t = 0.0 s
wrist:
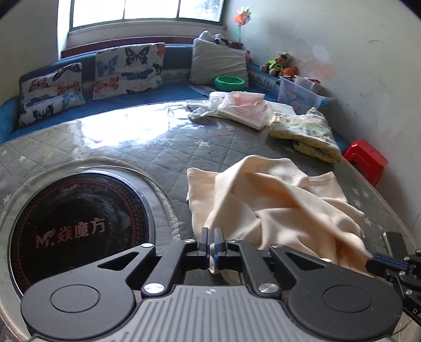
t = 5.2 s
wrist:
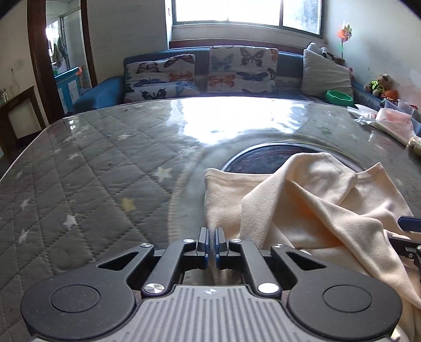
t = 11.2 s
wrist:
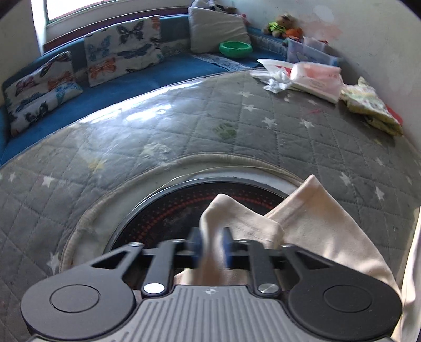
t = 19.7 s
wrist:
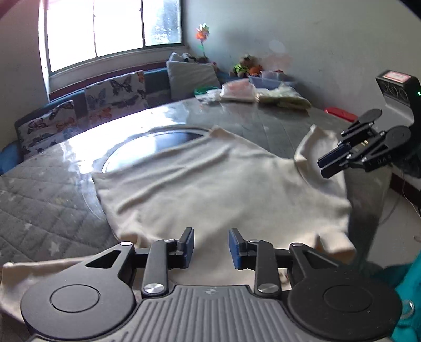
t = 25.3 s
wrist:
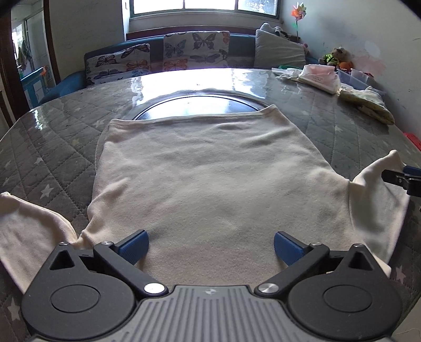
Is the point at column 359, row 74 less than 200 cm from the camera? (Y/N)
Y

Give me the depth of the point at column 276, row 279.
roughly 7 cm

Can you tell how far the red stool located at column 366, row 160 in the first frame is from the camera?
roughly 99 cm

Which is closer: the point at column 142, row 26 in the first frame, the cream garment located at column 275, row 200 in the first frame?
the cream garment located at column 275, row 200 in the first frame

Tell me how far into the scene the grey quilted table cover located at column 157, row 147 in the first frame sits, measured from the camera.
roughly 35 cm

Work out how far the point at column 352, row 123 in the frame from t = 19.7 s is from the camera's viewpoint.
roughly 25 cm

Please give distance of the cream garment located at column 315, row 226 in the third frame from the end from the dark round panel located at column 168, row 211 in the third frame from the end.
roughly 15 cm

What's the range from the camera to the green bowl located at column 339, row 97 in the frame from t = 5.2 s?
roughly 138 cm

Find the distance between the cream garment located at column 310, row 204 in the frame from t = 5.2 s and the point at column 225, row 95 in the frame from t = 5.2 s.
roughly 149 cm

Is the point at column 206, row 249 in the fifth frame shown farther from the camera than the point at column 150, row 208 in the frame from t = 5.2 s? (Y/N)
N

